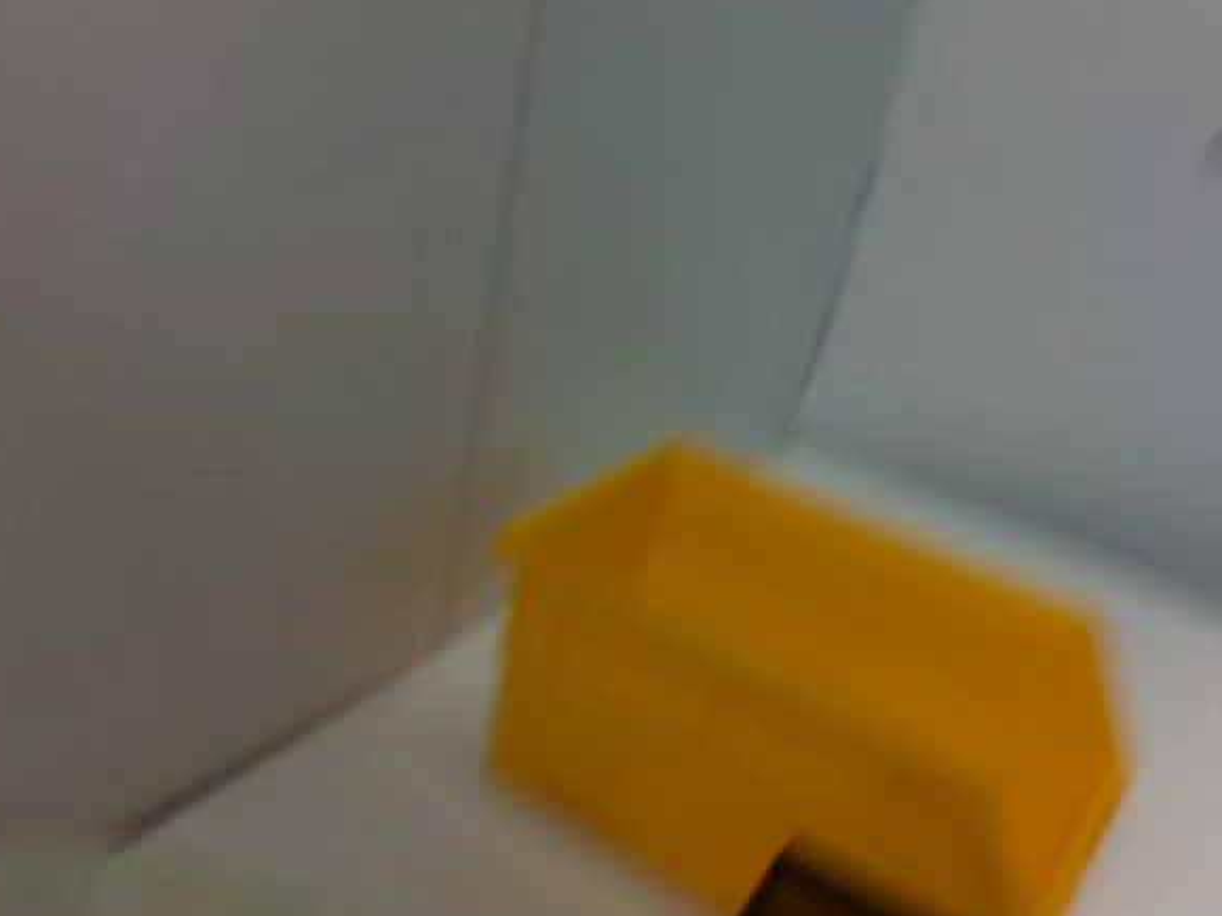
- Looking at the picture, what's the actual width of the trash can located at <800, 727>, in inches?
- roughly 9.3 in
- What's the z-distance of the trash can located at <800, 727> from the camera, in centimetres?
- roughly 42.8 cm
